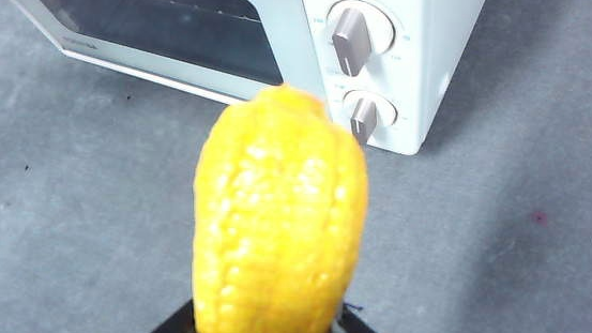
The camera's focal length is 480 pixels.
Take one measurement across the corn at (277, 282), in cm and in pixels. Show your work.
Real span ≈ 3.4 cm
Opposite edges: (192, 278), (347, 286)
Apparent span = sqrt((347 - 192)^2 + (286 - 278)^2) = 155 px
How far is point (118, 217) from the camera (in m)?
0.436
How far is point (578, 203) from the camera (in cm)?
33.9
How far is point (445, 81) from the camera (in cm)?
34.5
